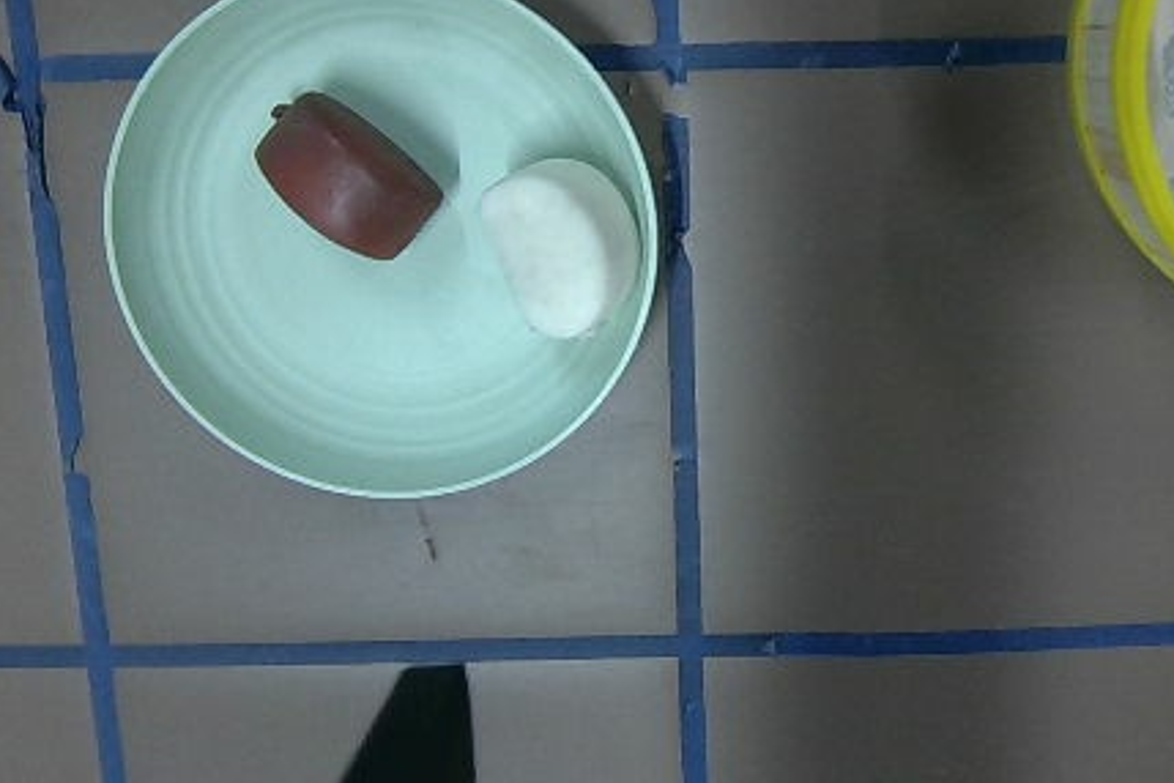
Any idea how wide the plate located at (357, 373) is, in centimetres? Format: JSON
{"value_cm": 19.7}
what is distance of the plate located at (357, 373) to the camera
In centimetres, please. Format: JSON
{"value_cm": 48.9}
